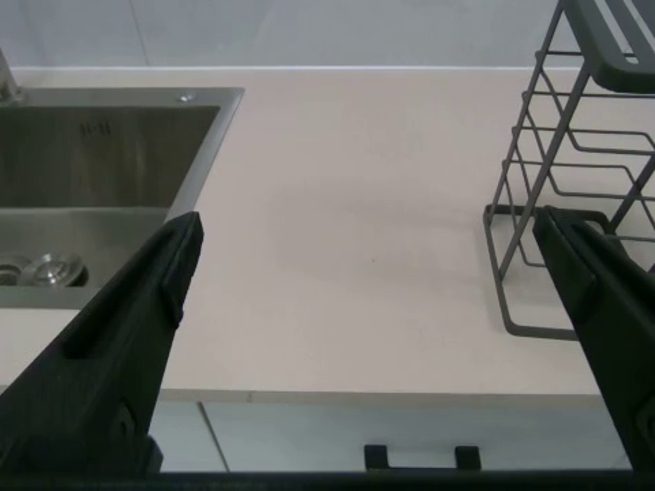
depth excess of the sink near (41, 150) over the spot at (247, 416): 314 mm
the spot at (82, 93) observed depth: 649 mm
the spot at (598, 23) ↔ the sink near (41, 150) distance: 699 mm
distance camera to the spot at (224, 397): 312 mm
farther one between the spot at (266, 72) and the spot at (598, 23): the spot at (266, 72)
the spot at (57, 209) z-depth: 703 mm
